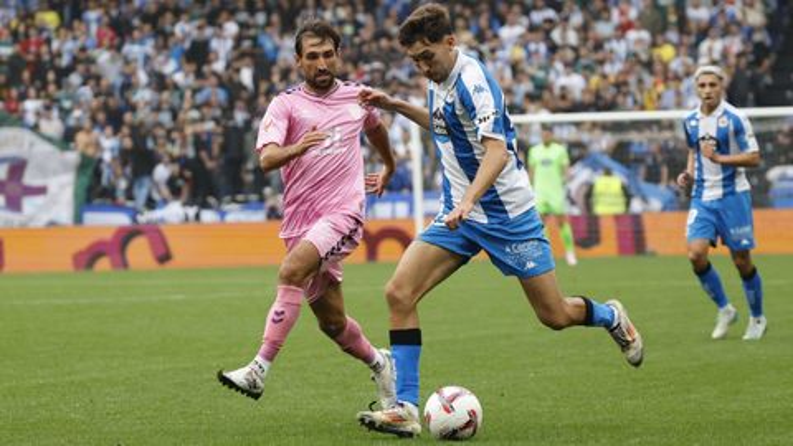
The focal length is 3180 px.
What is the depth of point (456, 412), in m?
16.81
